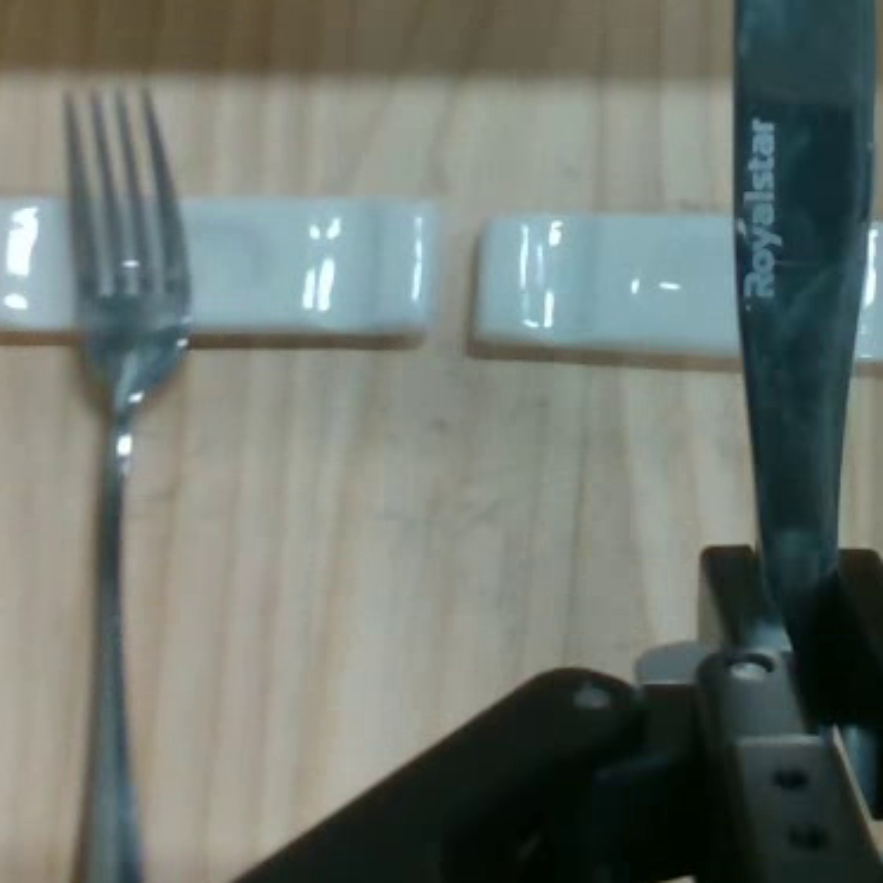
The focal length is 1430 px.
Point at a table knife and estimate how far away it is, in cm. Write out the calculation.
Location: (801, 275)
Edges: (735, 220), (869, 220)
Size in pixels = 869 - 735 = 134 px
True size ≈ 1.6 cm
Depth = focal length * true size / size in pixels = 1430 * 1.6 / 134 = 17.1 cm
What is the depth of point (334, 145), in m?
0.34
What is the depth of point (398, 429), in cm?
33.1
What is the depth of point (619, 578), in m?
0.32
